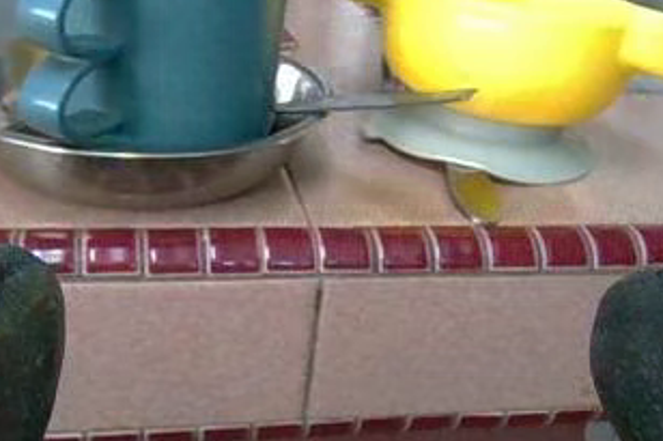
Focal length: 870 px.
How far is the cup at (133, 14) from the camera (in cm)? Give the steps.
Real span ≈ 8.4 cm
Opposite edges: (21, 2), (280, 30)
Span in the image = √((280 - 21)² + (30 - 2)²) = 261 px
Depth = focal length · real span / span in the image = 870 · 8.4 / 261 = 28.0 cm
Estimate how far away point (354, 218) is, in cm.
30.7
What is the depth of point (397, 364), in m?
0.313
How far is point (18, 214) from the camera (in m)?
0.290
